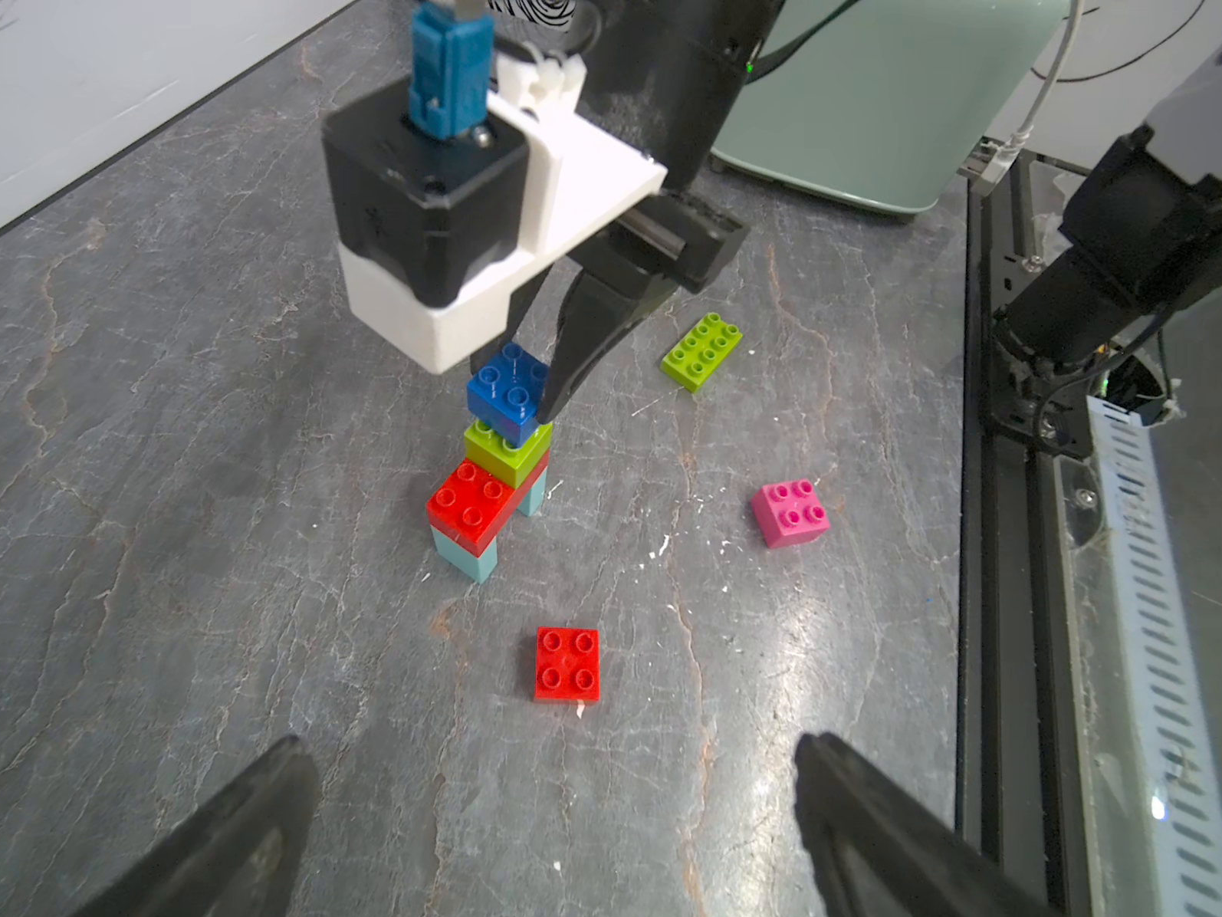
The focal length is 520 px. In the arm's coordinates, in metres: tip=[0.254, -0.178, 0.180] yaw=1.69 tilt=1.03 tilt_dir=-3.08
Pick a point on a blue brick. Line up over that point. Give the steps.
Blue brick: at (505, 391)
Going straight down, the gripper lands at: (525, 785)
Offset right in the image ≈ -0.015 m
Offset up in the image ≈ 0.137 m
Image right, in the arm's axes = (cos(yaw), sin(yaw)) = (cos(1.69), sin(1.69)) = (-0.119, 0.993)
Image up, in the arm's axes = (-sin(yaw), cos(yaw)) = (-0.993, -0.119)
Move = offset right × image right + offset up × image up = -0.015 × (-0.119, 0.993) + 0.137 × (-0.993, -0.119) = (-0.134, -0.031) m
Target = tip + move = (0.254, -0.178) + (-0.134, -0.031) = (0.120, -0.209) m
Length of the move = √((-0.134)² + (-0.031)²) = 0.138 m
Lined up before moving (within 0.02 m)? 0.138 ≥ 0.02, so no
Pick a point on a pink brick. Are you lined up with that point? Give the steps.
Pink brick: at (791, 515)
Going straight down, the gripper lands at: (525, 785)
Offset right in the image ≈ 0.153 m
Offset up in the image ≈ 0.127 m
Image right, in the arm's axes = (cos(yaw), sin(yaw)) = (cos(1.69), sin(1.69)) = (-0.119, 0.993)
Image up, in the arm's axes = (-sin(yaw), cos(yaw)) = (-0.993, -0.119)
Move = offset right × image right + offset up × image up = 0.153 × (-0.119, 0.993) + 0.127 × (-0.993, -0.119) = (-0.144, 0.137) m
Target = tip + move = (0.254, -0.178) + (-0.144, 0.137) = (0.110, -0.041) m
Length of the move = √((-0.144)² + 0.137²) = 0.199 m
Lined up (within 0.02 m)? 0.199 ≥ 0.02, so no
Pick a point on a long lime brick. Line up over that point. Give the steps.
Long lime brick: at (714, 336)
Going straight down, the gripper lands at: (525, 785)
Offset right in the image ≈ 0.132 m
Offset up in the image ≈ 0.264 m
Image right, in the arm's axes = (cos(yaw), sin(yaw)) = (cos(1.69), sin(1.69)) = (-0.119, 0.993)
Image up, in the arm's axes = (-sin(yaw), cos(yaw)) = (-0.993, -0.119)
Move = offset right × image right + offset up × image up = 0.132 × (-0.119, 0.993) + 0.264 × (-0.993, -0.119) = (-0.278, 0.100) m
Target = tip + move = (0.254, -0.178) + (-0.278, 0.100) = (-0.024, -0.078) m
Length of the move = √((-0.278)² + 0.100²) = 0.295 m
Lined up before moving (within 0.02 m)? 0.295 ≥ 0.02, so no
